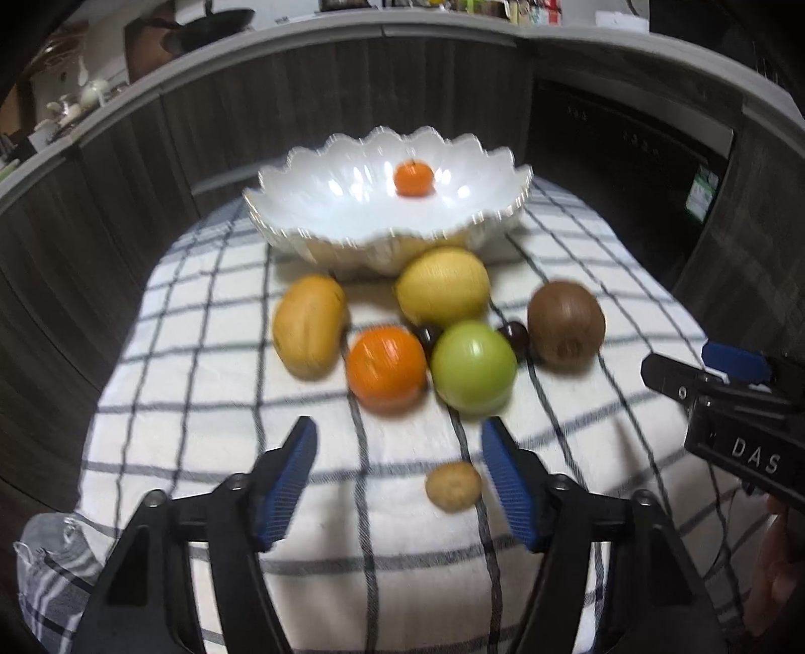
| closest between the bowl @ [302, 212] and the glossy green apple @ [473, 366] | the glossy green apple |
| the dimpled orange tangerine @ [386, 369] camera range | 15.7 cm |
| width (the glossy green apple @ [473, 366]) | 4.9 cm |
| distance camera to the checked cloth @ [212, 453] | 15.8 cm |
